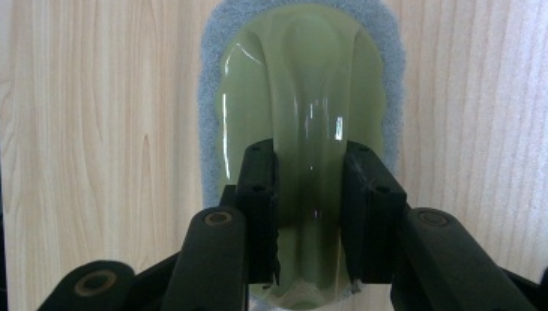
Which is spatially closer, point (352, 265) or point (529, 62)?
point (352, 265)

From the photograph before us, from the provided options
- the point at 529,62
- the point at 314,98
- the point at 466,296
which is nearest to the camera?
the point at 466,296

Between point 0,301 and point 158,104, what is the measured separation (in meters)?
1.176

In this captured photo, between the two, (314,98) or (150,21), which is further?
(150,21)

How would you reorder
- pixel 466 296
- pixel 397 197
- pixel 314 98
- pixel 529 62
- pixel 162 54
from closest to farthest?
pixel 466 296, pixel 397 197, pixel 314 98, pixel 529 62, pixel 162 54

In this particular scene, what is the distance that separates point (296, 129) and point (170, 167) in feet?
0.502

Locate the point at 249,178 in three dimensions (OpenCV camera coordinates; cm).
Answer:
(-0.6, 0.6, 8.3)

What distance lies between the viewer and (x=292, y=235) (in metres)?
0.101

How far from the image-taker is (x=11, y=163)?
0.307 metres

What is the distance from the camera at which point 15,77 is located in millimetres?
289

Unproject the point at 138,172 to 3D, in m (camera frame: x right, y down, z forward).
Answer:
(-0.100, 0.012, 0.241)

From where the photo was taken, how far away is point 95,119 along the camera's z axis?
9.98 inches

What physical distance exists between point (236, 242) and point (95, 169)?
237 millimetres

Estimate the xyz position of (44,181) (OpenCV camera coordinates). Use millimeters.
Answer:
(-205, 23, 289)

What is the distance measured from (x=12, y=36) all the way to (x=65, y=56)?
70 millimetres

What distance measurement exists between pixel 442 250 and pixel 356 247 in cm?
2.4

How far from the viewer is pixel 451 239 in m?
0.065

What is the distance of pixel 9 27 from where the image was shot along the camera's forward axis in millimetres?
285

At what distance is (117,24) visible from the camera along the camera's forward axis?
0.233 m

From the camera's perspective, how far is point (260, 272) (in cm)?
8.0

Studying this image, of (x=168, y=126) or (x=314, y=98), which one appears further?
(x=168, y=126)

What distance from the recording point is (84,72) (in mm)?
252

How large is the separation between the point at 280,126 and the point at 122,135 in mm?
186
